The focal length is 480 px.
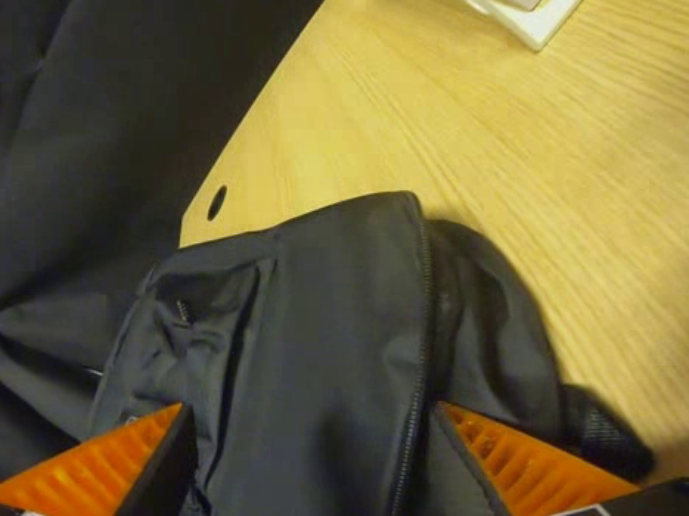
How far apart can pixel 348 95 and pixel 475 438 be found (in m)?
0.390

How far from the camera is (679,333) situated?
0.470 ft

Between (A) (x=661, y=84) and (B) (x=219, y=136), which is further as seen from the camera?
(B) (x=219, y=136)

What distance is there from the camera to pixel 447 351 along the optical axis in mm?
176

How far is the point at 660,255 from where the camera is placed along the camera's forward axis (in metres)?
0.160

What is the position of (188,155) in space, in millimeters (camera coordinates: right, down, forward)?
(-260, -193, 737)

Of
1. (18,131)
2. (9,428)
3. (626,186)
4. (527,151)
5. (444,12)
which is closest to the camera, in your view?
(626,186)

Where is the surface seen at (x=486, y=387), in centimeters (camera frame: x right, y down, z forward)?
(5.2, 5.4, 16.1)

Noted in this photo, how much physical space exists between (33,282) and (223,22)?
2.439 ft

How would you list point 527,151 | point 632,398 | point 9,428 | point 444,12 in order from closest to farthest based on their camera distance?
point 632,398 < point 527,151 < point 444,12 < point 9,428

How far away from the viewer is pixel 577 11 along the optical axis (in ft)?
0.720

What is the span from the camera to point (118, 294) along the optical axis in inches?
38.14

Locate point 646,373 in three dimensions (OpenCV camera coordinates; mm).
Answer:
(116, 52, 149)

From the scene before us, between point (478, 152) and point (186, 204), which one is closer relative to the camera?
point (478, 152)

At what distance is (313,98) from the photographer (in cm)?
50.2

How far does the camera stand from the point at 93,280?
3.008ft

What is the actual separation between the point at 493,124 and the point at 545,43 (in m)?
0.066

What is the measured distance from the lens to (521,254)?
8.63 inches

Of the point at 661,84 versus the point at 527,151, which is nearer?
the point at 661,84

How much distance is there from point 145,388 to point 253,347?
142 millimetres

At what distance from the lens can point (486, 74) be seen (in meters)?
0.280

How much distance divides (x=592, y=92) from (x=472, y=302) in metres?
0.141

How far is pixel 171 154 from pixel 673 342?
0.749 meters
